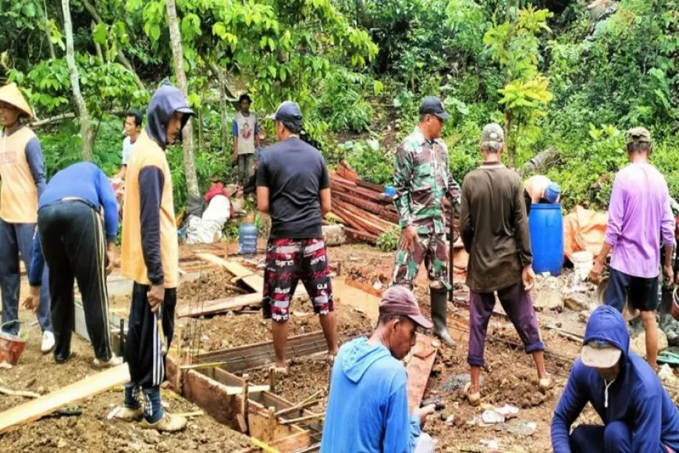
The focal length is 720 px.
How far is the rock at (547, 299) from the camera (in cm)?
795.7
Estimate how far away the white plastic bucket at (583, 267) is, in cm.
883.6
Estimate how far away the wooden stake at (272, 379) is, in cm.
528.9
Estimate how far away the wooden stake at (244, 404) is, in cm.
459.8
